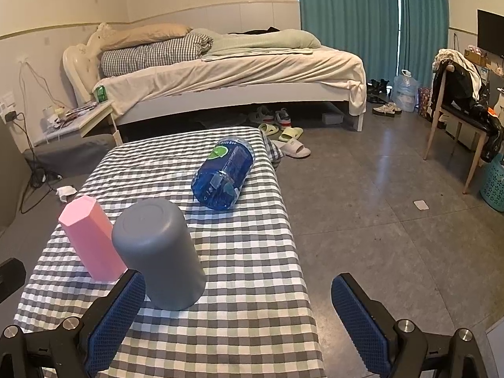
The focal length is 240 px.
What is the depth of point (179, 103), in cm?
156.2
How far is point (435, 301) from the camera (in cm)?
63.6
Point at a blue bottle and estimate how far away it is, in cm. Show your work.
Pixel: (218, 181)
Edge pixels: (205, 160), (242, 184)
Span in the image = √((242 - 205)² + (184 - 160)²) = 44 px
Physical span ≈ 6.3 cm
Distance from the camera = focal length · physical span / span in the image = 240 · 6.3 / 44 = 34.4 cm
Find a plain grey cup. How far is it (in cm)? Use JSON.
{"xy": [152, 240], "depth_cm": 18.6}
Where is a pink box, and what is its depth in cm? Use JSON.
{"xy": [84, 222], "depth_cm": 22.3}
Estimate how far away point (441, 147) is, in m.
1.516
